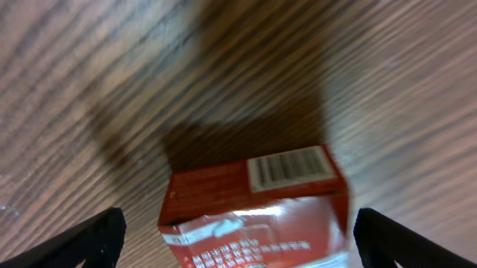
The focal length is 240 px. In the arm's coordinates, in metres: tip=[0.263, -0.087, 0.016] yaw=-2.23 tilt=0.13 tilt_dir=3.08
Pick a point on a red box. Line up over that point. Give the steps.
Red box: at (254, 213)
Spot straight below the gripper: (235, 221)
Error right in the image ≈ 0.007 m
Error up in the image ≈ 0.011 m
Image right, in the arm's axes = (cos(yaw), sin(yaw)) = (cos(-2.23), sin(-2.23)) = (-0.612, -0.790)
Image up, in the arm's axes = (-sin(yaw), cos(yaw)) = (0.790, -0.612)
Move = error right × image right + error up × image up = 0.007 × (-0.612, -0.790) + 0.011 × (0.790, -0.612) = (0.004, -0.012) m
New position = tip + move = (0.263, -0.087) + (0.004, -0.012) = (0.267, -0.099) m
Length of the move = √(0.004² + (-0.012)²) = 0.013 m
Lined up to begin with (within 0.02 m)? 0.013 < 0.02, so yes
